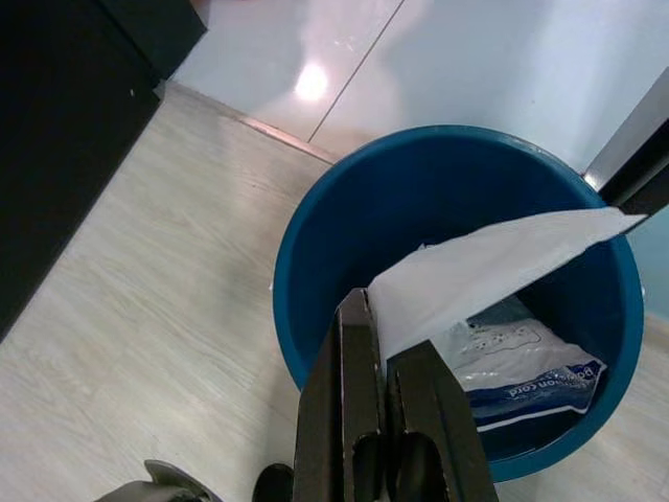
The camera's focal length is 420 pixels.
- How far is the spot at (427, 411) from me, looking through this camera in centimeters?
= 6.9
- The spot at (557, 77) and the spot at (614, 201): which is further from the camera?
= spot at (557, 77)
- what depth is the spot at (474, 82) at
Measure in centimeters.
= 74.5
- So which is further, the spot at (574, 407) or the spot at (237, 190)?
= spot at (237, 190)
- depth of the spot at (81, 352)
Measure in centimeters.
= 72.7
